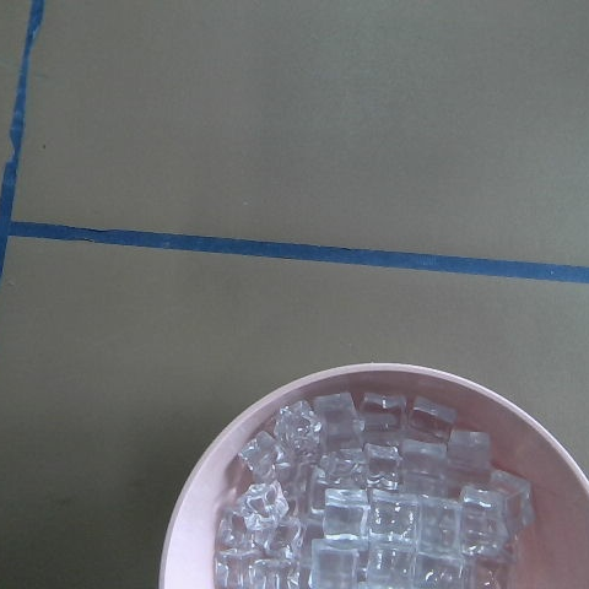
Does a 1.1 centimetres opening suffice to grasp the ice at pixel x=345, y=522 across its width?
No.
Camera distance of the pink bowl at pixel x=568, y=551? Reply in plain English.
I'd estimate 27.2 centimetres.
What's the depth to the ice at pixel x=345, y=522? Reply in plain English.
I'd say 29.4 centimetres.
